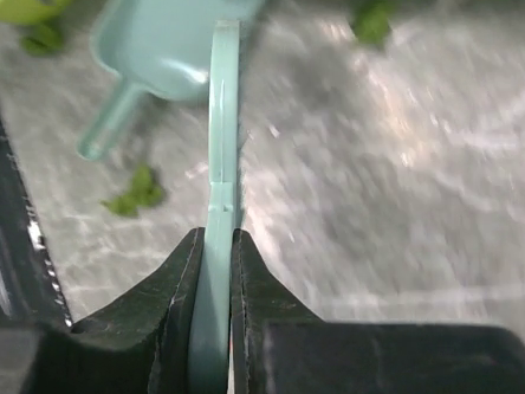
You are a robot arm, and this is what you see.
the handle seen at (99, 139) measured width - 0.027 m
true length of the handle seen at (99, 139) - 0.089 m
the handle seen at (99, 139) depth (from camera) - 0.451 m
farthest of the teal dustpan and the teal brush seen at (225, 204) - the teal dustpan
